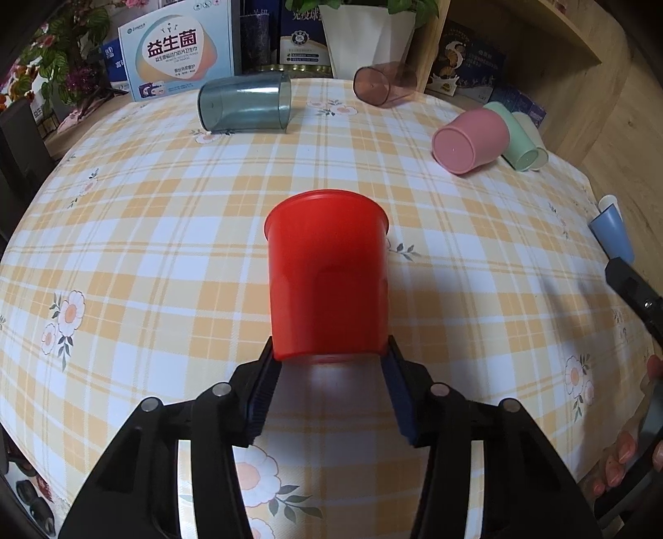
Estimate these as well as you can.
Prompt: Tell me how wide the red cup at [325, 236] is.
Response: 4.8 cm.

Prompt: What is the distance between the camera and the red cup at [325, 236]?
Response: 9.2 cm.

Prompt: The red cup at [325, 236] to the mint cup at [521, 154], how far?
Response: 35.7 cm.

